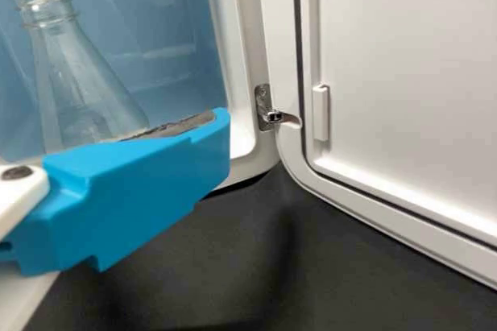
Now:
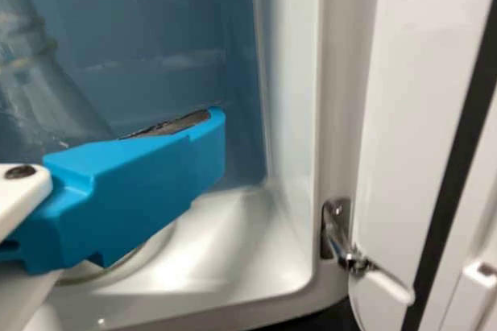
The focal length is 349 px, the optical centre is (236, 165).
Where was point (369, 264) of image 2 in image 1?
[281, 116]
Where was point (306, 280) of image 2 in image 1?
[252, 146]
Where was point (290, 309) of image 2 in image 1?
[246, 169]
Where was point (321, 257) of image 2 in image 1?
[260, 129]
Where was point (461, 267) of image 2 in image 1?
[311, 88]
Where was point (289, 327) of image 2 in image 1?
[247, 183]
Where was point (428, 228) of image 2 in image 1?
[297, 73]
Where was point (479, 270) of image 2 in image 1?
[320, 87]
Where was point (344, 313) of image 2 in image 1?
[278, 170]
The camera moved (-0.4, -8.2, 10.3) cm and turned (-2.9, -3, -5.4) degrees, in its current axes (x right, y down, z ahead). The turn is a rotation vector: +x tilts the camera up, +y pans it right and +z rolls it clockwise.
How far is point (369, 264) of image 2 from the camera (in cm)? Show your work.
In image 1: (281, 116)
Lens distortion: small
Corrected for the turn = (281, 116) rotated by (2.9, 3, 5.4) degrees = (305, 103)
Disparity in y = 103 - 264 = -161 px
Pixels from centre = 103 - 165 = -62 px
Depth = (focal length × move down - pixels from centre × move ahead) / disparity = (349 × (-8.2) - (-62) × 10.3) / (-161) = (-2861.8 - (-638.6)) / (-161) = -2223.2 / (-161) = 13.8 cm
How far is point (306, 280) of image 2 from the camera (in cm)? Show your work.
In image 1: (252, 146)
Lens distortion: small
Corrected for the turn = (252, 146) rotated by (2.9, 3, 5.4) degrees = (273, 131)
Disparity in y = 131 - 280 = -149 px
Pixels from centre = 131 - 165 = -34 px
Depth = (focal length × move down - pixels from centre × move ahead) / disparity = (349 × (-8.2) - (-34) × 10.3) / (-149) = (-2861.8 - (-350.2)) / (-149) = -2511.6 / (-149) = 16.9 cm
